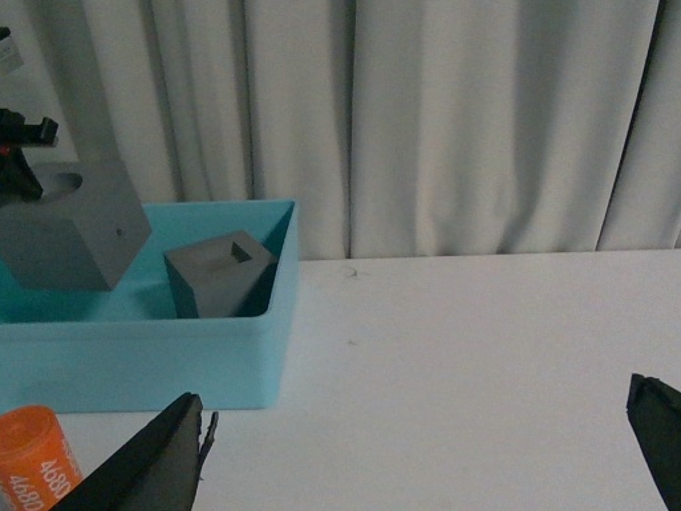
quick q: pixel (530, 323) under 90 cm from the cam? yes
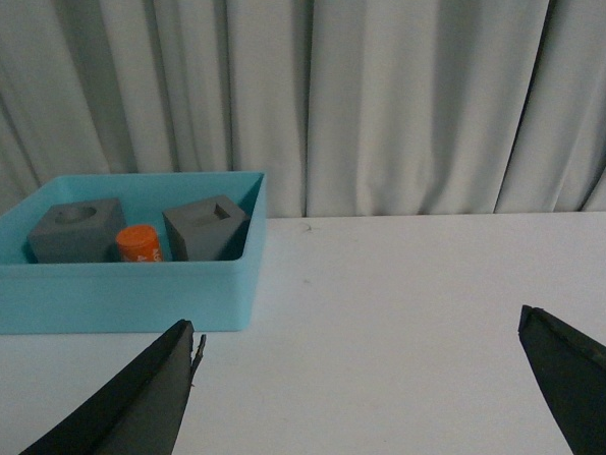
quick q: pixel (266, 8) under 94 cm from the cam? yes
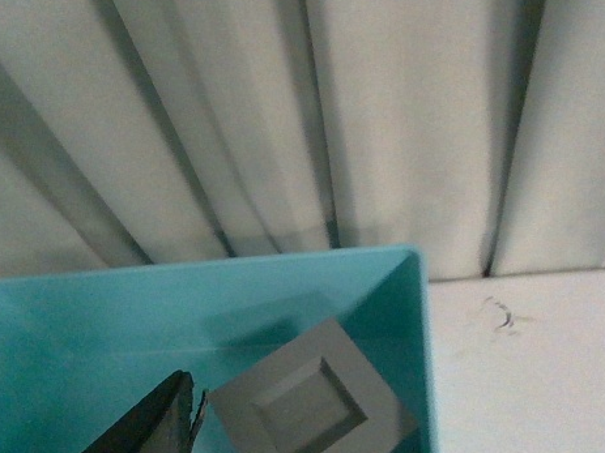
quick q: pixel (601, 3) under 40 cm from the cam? yes
